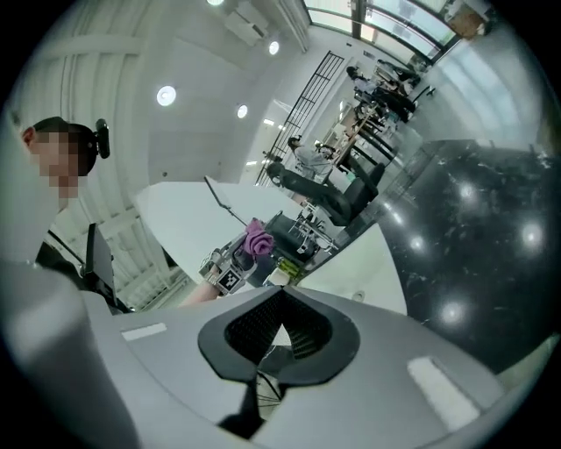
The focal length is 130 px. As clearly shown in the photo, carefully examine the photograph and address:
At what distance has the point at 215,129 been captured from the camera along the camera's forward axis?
4109 millimetres

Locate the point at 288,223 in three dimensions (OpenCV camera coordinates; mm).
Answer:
(123, 10, 2388)

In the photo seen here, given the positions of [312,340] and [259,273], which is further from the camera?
[259,273]

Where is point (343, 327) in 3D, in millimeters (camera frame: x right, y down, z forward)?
(29, 50, 51)

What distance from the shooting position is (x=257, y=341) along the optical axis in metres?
0.073

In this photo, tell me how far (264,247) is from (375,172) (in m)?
0.992

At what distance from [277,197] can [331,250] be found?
12.417 ft

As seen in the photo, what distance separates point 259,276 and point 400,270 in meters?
1.423

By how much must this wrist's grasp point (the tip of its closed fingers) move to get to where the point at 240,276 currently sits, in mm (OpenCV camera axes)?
(-107, 96, 238)

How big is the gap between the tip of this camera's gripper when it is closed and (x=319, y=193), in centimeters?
97.3

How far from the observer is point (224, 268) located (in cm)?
32.9

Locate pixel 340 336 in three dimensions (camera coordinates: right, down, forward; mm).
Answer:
(26, 50, 46)

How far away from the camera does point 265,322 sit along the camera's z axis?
80 millimetres

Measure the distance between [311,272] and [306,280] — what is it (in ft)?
0.159

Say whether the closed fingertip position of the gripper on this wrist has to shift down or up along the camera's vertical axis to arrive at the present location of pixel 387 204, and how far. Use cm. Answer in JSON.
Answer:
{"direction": "up", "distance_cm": 10.4}

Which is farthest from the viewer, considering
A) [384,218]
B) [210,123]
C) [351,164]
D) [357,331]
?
[210,123]

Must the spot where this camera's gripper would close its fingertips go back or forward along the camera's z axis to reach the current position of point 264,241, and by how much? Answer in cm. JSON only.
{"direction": "forward", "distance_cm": 26.4}

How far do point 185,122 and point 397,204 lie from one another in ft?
18.271

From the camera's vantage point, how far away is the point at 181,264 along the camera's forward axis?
3.432 feet

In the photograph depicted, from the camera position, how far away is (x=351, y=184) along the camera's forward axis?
3.909 ft

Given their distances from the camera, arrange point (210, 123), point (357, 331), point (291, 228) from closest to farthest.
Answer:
point (357, 331), point (291, 228), point (210, 123)

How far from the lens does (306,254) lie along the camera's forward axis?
6.910 feet

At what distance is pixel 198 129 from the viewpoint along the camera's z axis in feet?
12.056

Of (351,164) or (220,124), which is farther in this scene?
(220,124)

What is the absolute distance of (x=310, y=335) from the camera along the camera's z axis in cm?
7.0

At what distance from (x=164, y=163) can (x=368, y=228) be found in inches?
230.76
